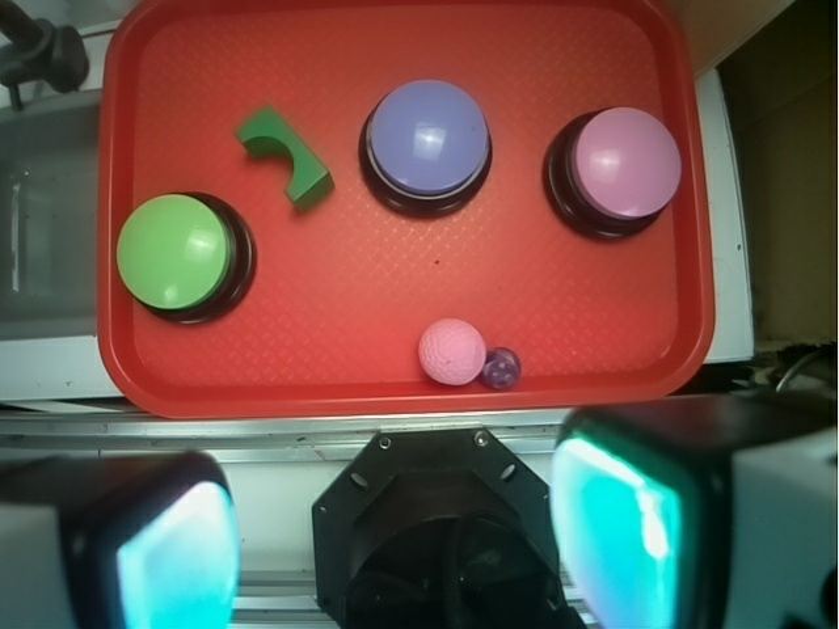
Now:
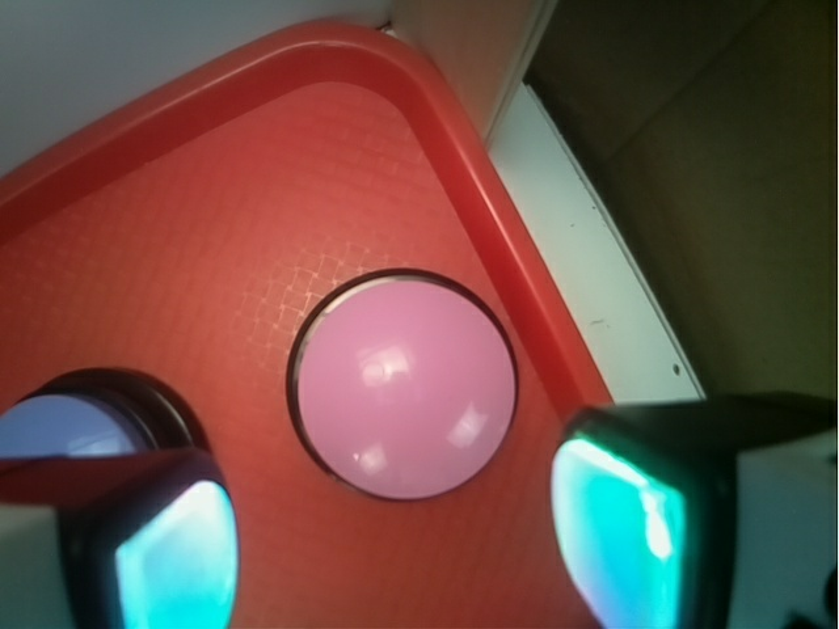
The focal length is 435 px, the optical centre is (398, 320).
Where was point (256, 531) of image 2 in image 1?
[492, 217]
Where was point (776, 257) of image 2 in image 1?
[811, 192]
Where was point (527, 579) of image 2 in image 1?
[620, 310]
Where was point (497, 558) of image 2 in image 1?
[609, 291]
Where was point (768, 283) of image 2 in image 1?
[802, 206]
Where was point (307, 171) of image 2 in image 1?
[592, 50]
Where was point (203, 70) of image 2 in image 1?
out of view
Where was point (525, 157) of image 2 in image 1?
[703, 102]
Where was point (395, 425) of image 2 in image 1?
[616, 172]
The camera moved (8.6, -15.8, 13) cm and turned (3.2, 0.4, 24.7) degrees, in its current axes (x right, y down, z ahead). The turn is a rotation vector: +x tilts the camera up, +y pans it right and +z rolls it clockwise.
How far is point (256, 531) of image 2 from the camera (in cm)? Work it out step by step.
Same point in image 1: (492, 217)
Lens distortion: small
With the camera's turn undone = (492, 217) rotated by (-3.2, -0.4, -24.7) degrees = (442, 213)
Parallax in y = 213 − 531 = -318 px
Pixels from centre = 213 − 320 = -107 px
Depth = (focal length × move down − pixels from centre × move ahead) ÷ parallax = (435 × (-15.8) − (-107) × 13) ÷ (-318) = (-6873 − (-1391)) ÷ (-318) = -5482 ÷ (-318) = 17.2 cm
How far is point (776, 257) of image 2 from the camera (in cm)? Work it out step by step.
Same point in image 1: (811, 192)
Lens distortion: too large to triangulate
Depth ≈ 13.9 cm
